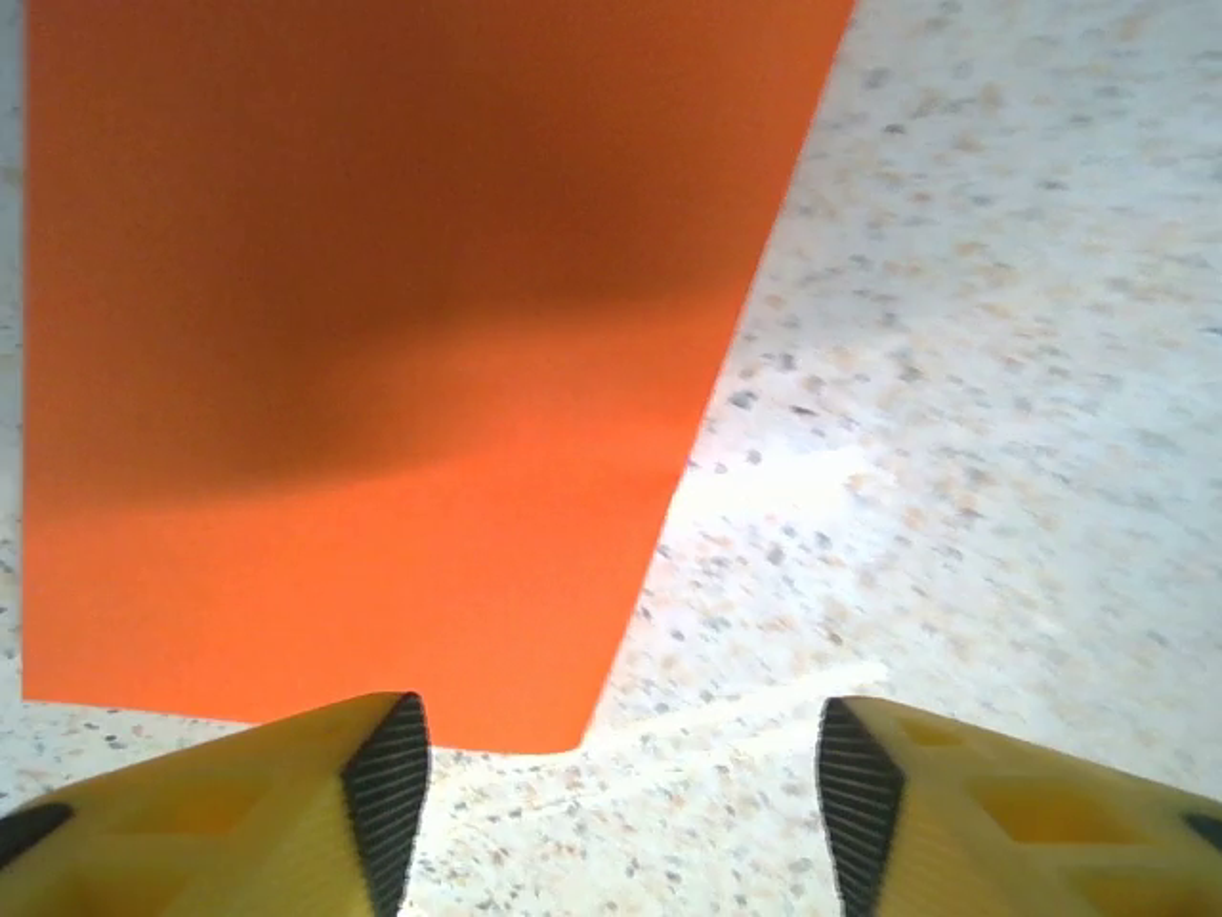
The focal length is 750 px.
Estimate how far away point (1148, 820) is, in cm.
6.1
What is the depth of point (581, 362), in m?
0.12
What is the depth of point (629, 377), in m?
0.13
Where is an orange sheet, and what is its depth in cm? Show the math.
Location: (388, 272)
Endpoints: (30, 373), (713, 376)
Span in the image = √((713 - 30)² + (376 - 373)²) = 683 px
Physical span ≈ 10.7 cm
Depth = focal length · physical span / span in the image = 750 · 10.7 / 683 = 11.7 cm
